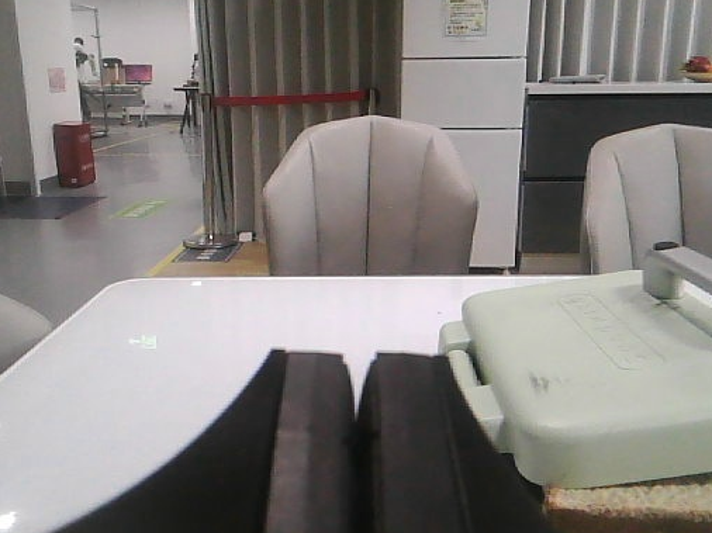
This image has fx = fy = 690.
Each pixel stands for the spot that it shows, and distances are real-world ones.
From pixel column 363, row 294, how far is pixel column 500, row 467?
31.0 inches
What distance separates pixel column 391, row 446 from the camera?
3.5 inches
Are the camera and pixel column 691, row 463 less than 10 inches apart? (yes/no)
no
Is pixel column 500, row 467 or pixel column 363, row 294 the nearer one?
pixel column 500, row 467
what depth is pixel column 427, row 142 at
63.4 inches
is pixel column 656, row 284 more distant from the lens than pixel column 158, row 409
(yes/no)
no
